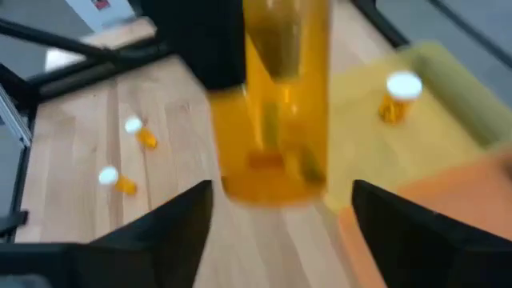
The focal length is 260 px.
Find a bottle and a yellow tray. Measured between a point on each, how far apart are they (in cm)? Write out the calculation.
Bottle: at (110, 178), depth ≈ 36.7 cm
Yellow tray: at (458, 123), depth ≈ 38.1 cm
Offset in the image plane ≈ 51.5 cm
Depth offset = 38.1 − 36.7 = 1.4 cm
Total distance = √(offset in the image plane² + depth offset²) = √(51.5² + 1.4²) = 51.5 cm
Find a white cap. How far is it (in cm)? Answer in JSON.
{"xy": [404, 81], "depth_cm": 35.8}
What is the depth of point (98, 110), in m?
0.525
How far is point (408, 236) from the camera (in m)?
0.071
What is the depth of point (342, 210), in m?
0.298
